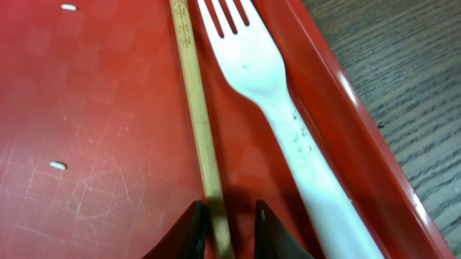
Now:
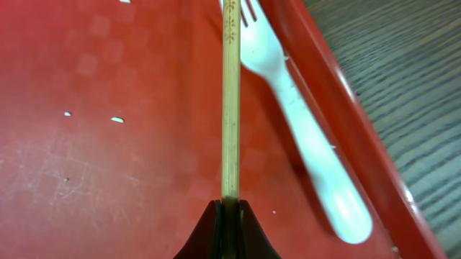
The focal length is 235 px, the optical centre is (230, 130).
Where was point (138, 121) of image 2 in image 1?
[86, 164]
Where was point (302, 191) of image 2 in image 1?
out of view
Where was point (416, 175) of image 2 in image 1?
out of view
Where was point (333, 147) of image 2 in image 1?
[349, 201]
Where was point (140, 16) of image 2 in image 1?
[91, 26]
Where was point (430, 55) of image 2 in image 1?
out of view
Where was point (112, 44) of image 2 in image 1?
[55, 62]
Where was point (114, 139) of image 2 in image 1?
[53, 188]
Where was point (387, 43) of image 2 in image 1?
[418, 57]
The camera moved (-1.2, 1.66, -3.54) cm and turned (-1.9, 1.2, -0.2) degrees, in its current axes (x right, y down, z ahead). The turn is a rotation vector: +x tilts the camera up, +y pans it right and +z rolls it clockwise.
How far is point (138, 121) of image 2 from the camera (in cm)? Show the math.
In image 1: (86, 164)
Lens distortion: small
With the camera's turn undone = (86, 164) rotated by (1.9, -1.2, 0.2) degrees = (80, 156)
Disparity in x = 80 - 138 = -58 px
Pixels from centre = 80 - 230 = -150 px
Depth = (focal length * move right - pixels from centre * move ahead) / disparity = (235 * (-1.2) - (-150) * (-3.54)) / (-58) = (-282 - 531) / (-58) = -813 / (-58) = 14.0 cm
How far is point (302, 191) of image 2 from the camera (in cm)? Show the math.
In image 1: out of view, so can't triangulate
Estimated depth: about 13.4 cm
